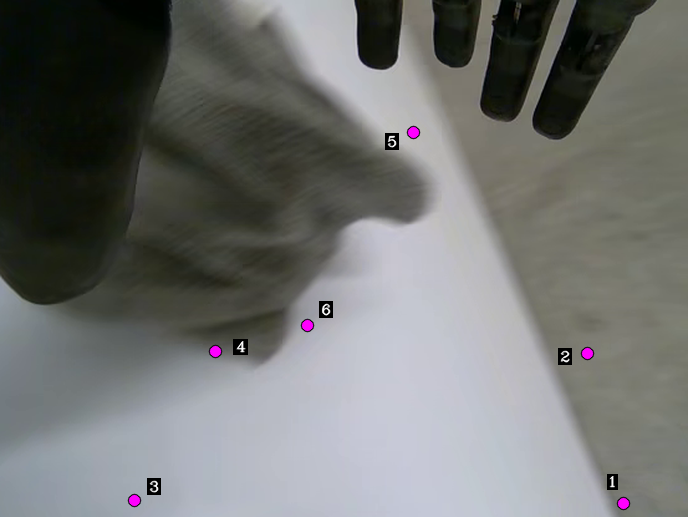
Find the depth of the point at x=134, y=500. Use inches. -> about 8.5 inches
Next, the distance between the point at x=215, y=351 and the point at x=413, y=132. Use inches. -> about 17.6 inches
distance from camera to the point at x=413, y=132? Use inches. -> about 24.8 inches
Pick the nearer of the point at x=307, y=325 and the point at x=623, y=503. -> the point at x=307, y=325
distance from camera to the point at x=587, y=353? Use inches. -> about 24.4 inches
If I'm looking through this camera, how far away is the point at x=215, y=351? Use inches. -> about 10.6 inches
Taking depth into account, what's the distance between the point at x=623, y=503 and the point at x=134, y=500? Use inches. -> about 24.0 inches
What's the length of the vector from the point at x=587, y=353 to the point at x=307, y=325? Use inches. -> about 17.7 inches
